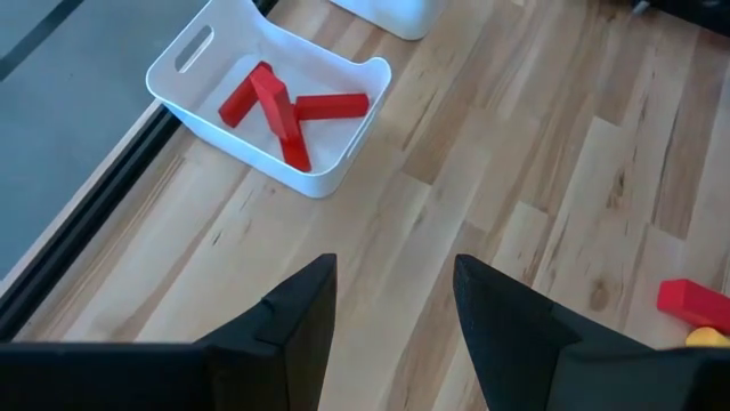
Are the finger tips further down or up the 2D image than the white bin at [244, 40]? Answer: down
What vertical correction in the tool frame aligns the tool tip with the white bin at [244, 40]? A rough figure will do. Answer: 9 cm up
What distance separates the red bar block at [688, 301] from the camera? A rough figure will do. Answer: 34 cm
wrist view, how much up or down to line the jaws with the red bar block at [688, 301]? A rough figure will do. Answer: 14 cm down
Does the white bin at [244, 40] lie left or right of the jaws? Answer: left
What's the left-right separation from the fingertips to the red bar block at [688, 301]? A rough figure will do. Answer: 29 cm to the right
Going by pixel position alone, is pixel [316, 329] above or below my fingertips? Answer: below
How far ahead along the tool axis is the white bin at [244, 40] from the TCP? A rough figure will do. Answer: 36 cm
